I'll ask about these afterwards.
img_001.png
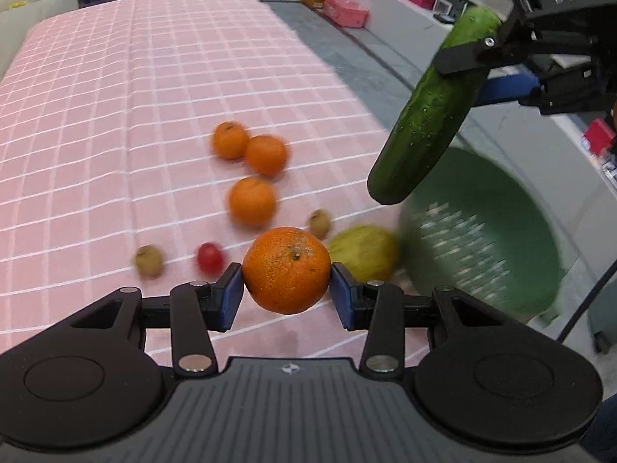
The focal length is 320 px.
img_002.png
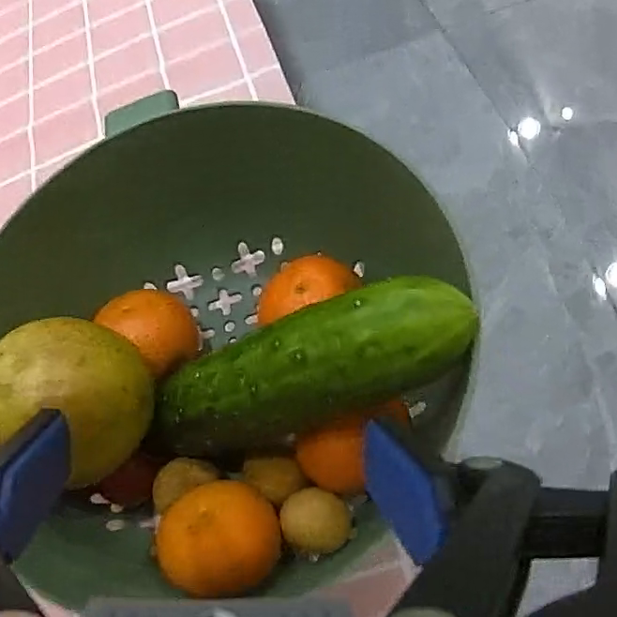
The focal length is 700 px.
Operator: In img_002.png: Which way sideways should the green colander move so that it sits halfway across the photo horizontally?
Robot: Right.
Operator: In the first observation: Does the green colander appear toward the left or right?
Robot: Right.
